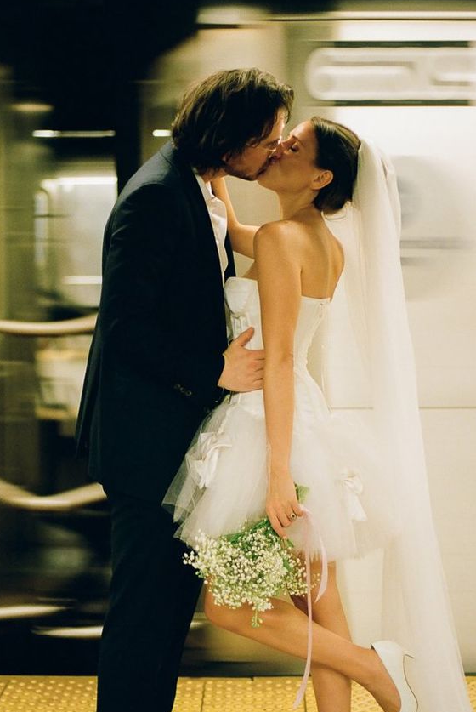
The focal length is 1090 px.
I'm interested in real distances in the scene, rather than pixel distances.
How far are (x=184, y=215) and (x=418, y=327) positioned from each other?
3.92 feet

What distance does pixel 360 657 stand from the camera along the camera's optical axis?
2.74 meters

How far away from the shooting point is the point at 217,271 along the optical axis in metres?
2.77

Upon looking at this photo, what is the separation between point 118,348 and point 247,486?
47cm

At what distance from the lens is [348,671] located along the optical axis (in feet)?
8.99

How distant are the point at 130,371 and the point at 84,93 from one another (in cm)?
131

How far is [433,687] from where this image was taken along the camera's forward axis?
2863mm

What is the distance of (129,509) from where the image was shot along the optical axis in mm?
2759

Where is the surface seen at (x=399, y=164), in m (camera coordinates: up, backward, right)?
(0.63, -3.57, 0.53)

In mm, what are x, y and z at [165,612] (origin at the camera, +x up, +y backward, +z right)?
(-649, -2744, -184)

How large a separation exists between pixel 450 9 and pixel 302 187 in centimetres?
111

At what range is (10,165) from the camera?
12.1 feet

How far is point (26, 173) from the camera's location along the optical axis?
3.67 meters

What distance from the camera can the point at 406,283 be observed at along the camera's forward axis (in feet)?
11.8

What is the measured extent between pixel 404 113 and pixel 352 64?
23 cm

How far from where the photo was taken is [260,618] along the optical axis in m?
2.74

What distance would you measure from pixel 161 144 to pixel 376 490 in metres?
1.48

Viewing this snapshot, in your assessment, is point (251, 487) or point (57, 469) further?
point (57, 469)

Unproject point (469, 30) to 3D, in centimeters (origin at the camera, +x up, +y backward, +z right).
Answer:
(106, -355, 75)

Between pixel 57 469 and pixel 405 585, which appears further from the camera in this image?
pixel 57 469

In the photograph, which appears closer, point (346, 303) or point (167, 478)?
point (167, 478)
